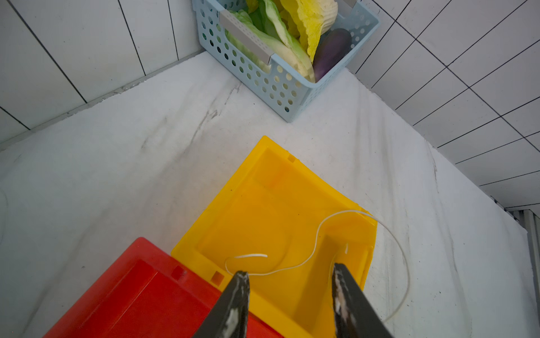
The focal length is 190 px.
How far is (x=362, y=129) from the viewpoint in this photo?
352 millimetres

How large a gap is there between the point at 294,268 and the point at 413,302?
0.178 metres

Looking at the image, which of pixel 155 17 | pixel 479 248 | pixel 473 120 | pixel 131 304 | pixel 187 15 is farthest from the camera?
pixel 473 120

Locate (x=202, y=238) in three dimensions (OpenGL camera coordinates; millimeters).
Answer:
(-55, -46, -136)

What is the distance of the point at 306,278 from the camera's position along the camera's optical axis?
21.4 centimetres

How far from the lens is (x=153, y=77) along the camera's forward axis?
0.246 metres

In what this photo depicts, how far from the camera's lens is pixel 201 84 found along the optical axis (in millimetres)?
266

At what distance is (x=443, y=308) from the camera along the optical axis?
0.267m

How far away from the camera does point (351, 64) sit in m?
0.447

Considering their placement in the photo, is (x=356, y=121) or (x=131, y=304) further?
(x=356, y=121)

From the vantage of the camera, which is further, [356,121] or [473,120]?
[473,120]

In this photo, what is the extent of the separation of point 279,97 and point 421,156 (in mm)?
320

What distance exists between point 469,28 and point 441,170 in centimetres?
23.7

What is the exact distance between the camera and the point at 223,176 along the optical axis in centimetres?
22.9

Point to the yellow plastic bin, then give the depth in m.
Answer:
(257, 186), 0.235 m

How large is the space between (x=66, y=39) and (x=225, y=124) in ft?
0.529

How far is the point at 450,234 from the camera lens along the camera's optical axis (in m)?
0.327

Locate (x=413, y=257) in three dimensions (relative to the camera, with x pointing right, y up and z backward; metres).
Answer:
(0.197, -0.121, -0.280)
